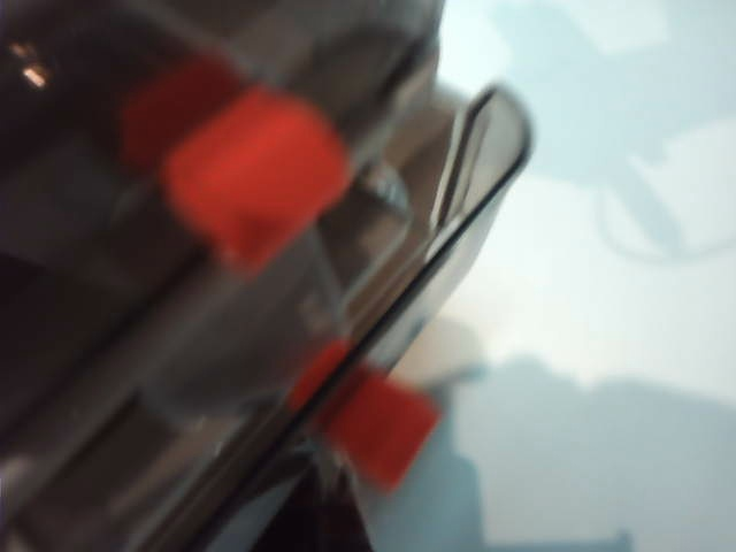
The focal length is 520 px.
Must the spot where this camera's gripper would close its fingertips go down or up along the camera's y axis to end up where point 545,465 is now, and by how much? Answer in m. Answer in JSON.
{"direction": "down", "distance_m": 0.037}

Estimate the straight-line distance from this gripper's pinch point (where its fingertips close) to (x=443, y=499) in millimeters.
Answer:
120

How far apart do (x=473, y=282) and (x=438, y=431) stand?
2.90 inches

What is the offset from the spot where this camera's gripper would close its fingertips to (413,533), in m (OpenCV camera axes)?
(0.022, 0.057, 0.099)

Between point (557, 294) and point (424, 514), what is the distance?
117mm

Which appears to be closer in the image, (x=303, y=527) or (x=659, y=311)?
(x=303, y=527)

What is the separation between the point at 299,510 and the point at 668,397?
20.0 centimetres

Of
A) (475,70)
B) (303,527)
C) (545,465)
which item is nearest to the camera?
(303,527)

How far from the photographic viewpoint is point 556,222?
0.271 metres

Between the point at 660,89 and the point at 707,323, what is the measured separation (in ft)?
0.539

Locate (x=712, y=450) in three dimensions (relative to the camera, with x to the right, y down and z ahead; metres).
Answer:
(0.138, 0.071, 0.216)

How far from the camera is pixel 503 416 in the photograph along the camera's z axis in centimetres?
21.8

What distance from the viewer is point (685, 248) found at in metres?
0.268

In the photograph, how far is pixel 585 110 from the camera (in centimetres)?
31.5

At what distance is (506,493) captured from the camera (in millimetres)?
203

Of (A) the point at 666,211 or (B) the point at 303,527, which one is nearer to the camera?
(B) the point at 303,527

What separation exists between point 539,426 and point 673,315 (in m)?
0.090

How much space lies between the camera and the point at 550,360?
23.2cm

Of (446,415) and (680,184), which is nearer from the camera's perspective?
(446,415)

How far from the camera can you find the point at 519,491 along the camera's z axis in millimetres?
203

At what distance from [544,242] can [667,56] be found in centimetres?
18.6

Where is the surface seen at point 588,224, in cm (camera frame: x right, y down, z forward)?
(10.9, -2.7, 27.2)

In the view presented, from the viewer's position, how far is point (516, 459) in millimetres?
209

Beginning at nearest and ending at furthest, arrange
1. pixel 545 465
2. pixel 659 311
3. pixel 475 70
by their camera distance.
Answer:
pixel 545 465, pixel 659 311, pixel 475 70

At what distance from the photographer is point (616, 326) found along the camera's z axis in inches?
9.55

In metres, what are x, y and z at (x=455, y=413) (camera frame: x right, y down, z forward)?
(0.032, 0.057, 0.217)
